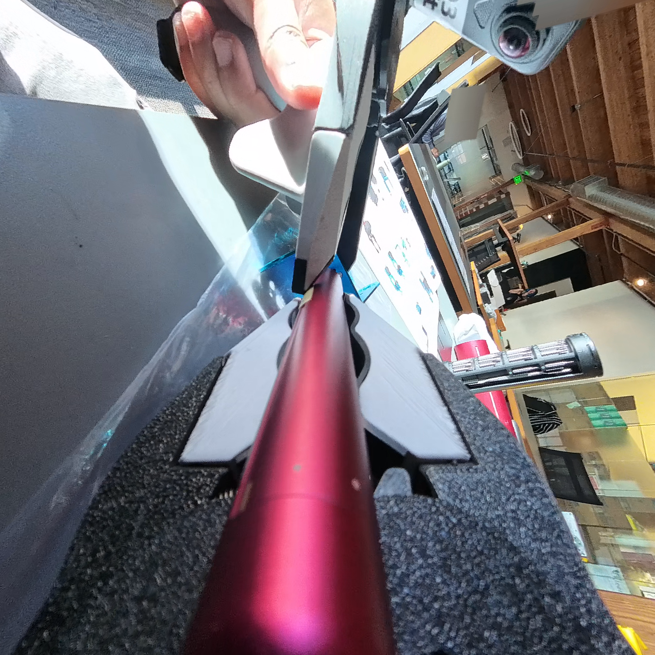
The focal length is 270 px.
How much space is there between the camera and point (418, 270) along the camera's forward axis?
480 mm

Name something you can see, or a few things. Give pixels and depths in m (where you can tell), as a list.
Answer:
- bracket (340, 273)
- printed sheet (390, 230): 0.413 m
- screwdriver (305, 461): 0.050 m
- black bit holder (524, 361): 0.361 m
- red case (496, 405)

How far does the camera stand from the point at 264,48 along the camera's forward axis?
0.118 m

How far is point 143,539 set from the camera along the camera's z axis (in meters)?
0.050

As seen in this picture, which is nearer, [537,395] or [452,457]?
[452,457]

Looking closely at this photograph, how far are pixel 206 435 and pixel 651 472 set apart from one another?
5235 millimetres

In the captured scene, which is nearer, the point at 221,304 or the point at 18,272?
the point at 18,272

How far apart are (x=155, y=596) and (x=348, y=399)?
0.047 metres

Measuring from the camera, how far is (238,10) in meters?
0.130

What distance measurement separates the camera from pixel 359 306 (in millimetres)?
123

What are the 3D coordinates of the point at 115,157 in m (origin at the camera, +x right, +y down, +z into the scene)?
(-0.088, -0.071, 0.114)

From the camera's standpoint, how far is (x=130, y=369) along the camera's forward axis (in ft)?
0.316

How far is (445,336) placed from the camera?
538mm

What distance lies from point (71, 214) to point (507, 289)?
15.340 ft

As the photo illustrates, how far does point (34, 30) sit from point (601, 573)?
478.3 cm

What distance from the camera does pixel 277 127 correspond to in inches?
4.86

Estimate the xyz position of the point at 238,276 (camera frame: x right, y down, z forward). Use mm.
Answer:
(-49, -28, 150)

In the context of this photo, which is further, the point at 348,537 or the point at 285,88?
the point at 285,88
